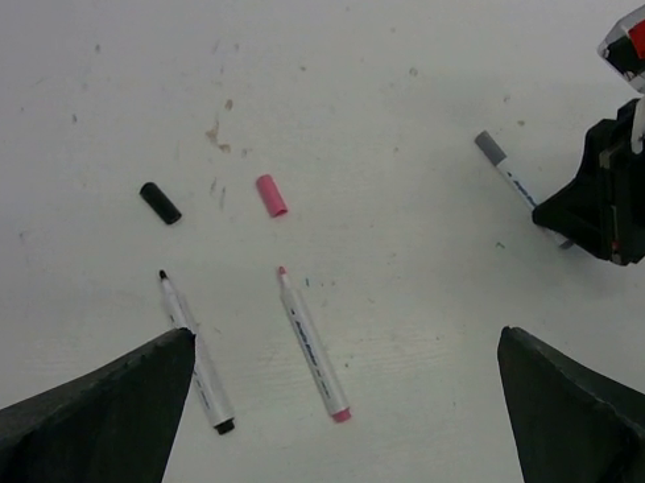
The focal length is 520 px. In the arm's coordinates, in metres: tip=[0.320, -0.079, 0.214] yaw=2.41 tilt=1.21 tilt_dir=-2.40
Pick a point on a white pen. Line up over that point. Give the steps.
White pen: pixel (213, 397)
Going straight down, the gripper lands at: (288, 392)
Gap right in the picture ~ -0.047 m
Gap up in the picture ~ -0.005 m
Picture right, in the arm's axes = (cos(yaw), sin(yaw)) = (cos(2.41), sin(2.41)) = (-0.744, 0.668)
Picture up, in the arm's axes = (-sin(yaw), cos(yaw)) = (-0.668, -0.744)
Move = gap right * picture right + gap up * picture up = -0.047 * (-0.744, 0.668) + (-0.005) * (-0.668, -0.744) = (0.038, -0.028) m
New position = tip + move = (0.320, -0.079) + (0.038, -0.028) = (0.358, -0.107) m
Distance to move = sqrt(0.038**2 + (-0.028)**2) = 0.047 m
Lined up already (within 0.02 m)? 0.047 >= 0.02, so no
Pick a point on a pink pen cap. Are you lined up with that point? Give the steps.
Pink pen cap: pixel (272, 198)
Going straight down, the gripper lands at: (288, 392)
Gap right in the picture ~ -0.020 m
Gap up in the picture ~ 0.134 m
Picture right, in the arm's axes = (cos(yaw), sin(yaw)) = (cos(2.41), sin(2.41)) = (-0.744, 0.668)
Picture up, in the arm's axes = (-sin(yaw), cos(yaw)) = (-0.668, -0.744)
Move = gap right * picture right + gap up * picture up = -0.020 * (-0.744, 0.668) + 0.134 * (-0.668, -0.744) = (-0.075, -0.113) m
New position = tip + move = (0.320, -0.079) + (-0.075, -0.113) = (0.245, -0.192) m
Distance to move = sqrt((-0.075)**2 + (-0.113)**2) = 0.136 m
Lined up (within 0.02 m)? 0.136 >= 0.02, so no
